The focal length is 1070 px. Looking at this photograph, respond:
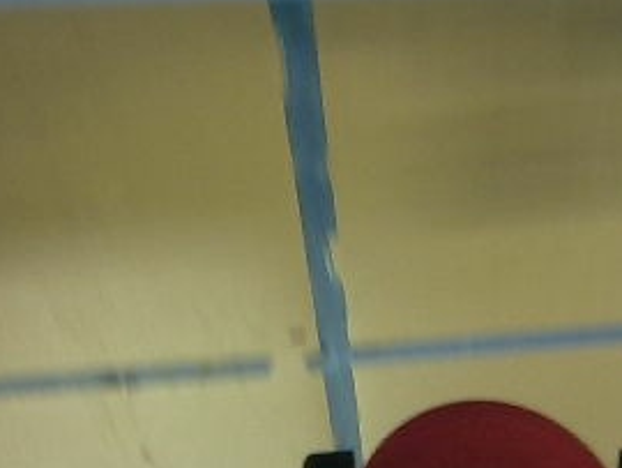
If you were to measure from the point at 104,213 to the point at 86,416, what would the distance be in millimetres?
105

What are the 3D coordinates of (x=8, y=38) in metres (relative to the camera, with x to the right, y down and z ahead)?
(-0.071, -0.046, 0.253)

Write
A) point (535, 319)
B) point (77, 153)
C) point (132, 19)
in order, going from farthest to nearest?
point (535, 319)
point (77, 153)
point (132, 19)

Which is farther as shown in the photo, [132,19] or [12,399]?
[12,399]

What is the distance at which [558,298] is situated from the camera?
0.34 metres

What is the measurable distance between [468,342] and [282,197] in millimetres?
94

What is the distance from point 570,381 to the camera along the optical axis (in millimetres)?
371

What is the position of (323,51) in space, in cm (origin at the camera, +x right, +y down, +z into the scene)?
(0.3, -4.4, 25.8)

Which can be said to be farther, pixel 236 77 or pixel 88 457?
pixel 88 457

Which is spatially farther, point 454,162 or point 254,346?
point 254,346

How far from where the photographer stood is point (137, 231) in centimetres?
30.7

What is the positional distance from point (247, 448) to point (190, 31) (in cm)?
19.3

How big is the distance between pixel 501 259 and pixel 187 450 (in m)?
0.14

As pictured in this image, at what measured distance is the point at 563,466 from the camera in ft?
0.46

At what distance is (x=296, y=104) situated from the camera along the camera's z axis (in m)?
0.27

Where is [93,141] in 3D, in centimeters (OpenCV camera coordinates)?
(-5.6, -2.4, 28.0)

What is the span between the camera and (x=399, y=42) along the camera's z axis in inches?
10.06

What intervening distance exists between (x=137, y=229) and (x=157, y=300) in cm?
3.3

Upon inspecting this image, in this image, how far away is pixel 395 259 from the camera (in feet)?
1.05

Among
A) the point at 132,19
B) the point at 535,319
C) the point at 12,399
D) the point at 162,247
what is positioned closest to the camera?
the point at 132,19

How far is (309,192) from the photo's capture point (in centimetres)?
29.6

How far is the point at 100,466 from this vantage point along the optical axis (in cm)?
40.6

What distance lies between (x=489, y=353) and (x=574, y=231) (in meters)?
0.06
